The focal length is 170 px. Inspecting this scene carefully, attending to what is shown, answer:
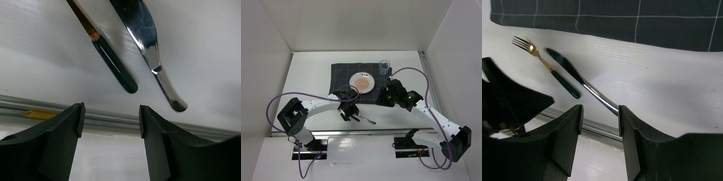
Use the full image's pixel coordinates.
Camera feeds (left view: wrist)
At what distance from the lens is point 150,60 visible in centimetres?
16.8

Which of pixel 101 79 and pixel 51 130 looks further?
pixel 101 79

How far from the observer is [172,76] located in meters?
0.196

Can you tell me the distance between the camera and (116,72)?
16.6cm

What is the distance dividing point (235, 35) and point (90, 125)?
20.7 cm

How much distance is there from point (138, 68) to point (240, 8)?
103 mm

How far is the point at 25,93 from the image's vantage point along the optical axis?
0.562 ft

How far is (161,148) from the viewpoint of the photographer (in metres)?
0.081

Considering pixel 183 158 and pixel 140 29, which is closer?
pixel 183 158

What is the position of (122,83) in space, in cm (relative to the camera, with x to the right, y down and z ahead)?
(0.2, -0.7, 17.9)

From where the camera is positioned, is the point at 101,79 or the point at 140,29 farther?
the point at 101,79

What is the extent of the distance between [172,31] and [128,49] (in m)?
0.043

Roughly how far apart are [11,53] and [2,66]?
0.018m

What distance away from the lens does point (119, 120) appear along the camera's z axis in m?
0.251

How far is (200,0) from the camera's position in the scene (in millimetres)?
132

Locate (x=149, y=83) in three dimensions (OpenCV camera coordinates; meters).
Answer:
(0.034, -0.009, 0.197)

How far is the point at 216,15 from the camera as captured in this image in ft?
0.480
